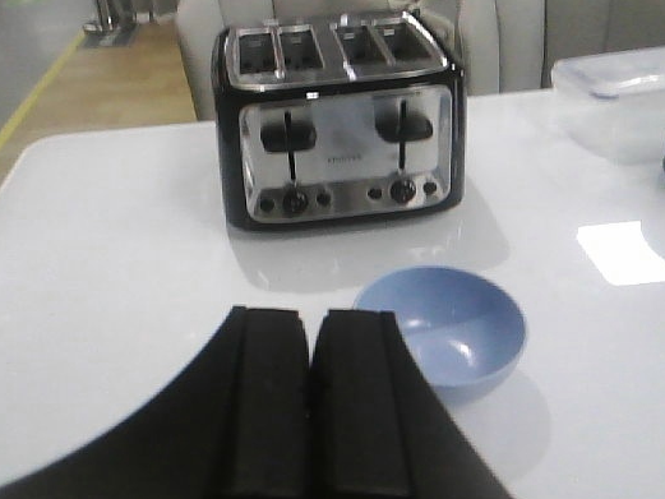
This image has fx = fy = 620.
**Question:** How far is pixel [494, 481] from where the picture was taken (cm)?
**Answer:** About 7.5 cm.

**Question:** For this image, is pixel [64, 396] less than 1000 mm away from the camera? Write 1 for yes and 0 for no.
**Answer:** 1

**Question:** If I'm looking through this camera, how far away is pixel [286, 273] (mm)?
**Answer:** That's 639 mm.

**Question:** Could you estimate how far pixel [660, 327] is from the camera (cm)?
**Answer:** Its depth is about 56.1 cm.

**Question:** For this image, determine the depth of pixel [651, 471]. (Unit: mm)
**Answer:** It's 453 mm away.

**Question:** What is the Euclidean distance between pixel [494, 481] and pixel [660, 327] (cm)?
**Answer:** The distance is about 55.5 cm.

